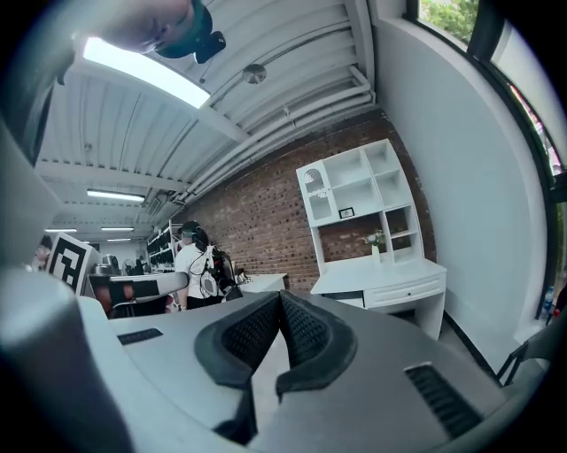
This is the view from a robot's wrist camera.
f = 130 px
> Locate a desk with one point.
(x=383, y=276)
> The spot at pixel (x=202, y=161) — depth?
Roughly 7.0 ft.
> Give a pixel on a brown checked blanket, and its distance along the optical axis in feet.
Not in view.
